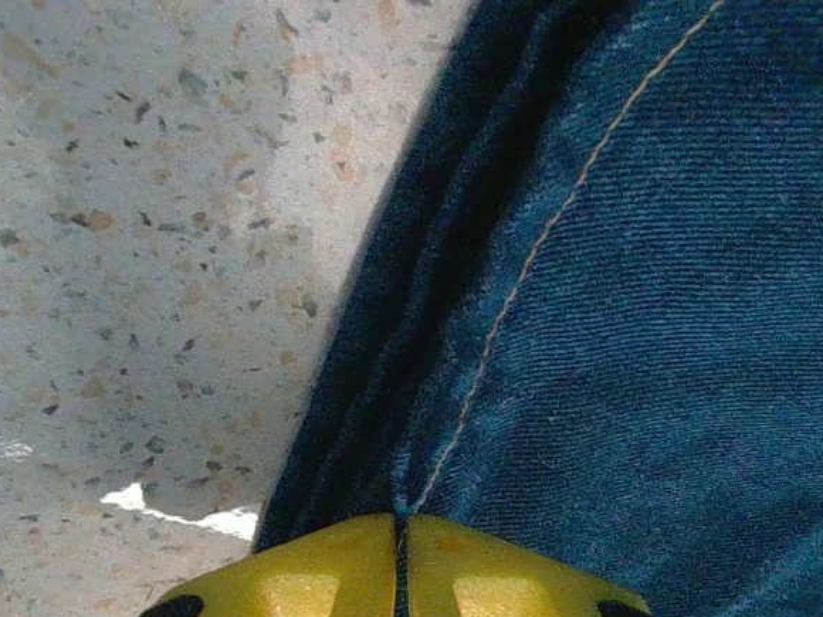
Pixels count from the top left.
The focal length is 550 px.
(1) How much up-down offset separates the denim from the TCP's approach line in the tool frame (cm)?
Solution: 2.2 centimetres up
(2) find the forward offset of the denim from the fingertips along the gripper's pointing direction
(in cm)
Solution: roughly 2.2 centimetres
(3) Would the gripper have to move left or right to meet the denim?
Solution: right
